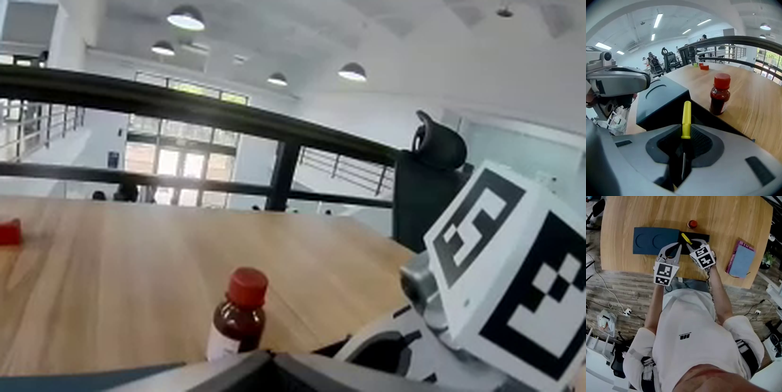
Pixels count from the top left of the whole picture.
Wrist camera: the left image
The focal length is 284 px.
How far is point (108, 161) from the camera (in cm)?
637.9
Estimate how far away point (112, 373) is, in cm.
14.9
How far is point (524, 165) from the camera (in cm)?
419.4
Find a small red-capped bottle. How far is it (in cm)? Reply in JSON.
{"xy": [242, 313], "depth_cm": 21.9}
